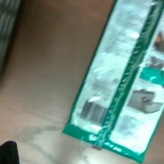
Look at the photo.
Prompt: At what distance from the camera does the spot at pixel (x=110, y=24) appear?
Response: 37.4 cm.

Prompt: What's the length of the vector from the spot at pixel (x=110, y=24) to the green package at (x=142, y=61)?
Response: 7.5 cm.

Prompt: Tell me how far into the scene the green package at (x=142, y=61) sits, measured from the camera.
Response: 37.2 cm.

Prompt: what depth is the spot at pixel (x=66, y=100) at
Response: 40.5 cm.

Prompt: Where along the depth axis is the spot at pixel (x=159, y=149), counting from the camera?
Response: 40.3 cm.

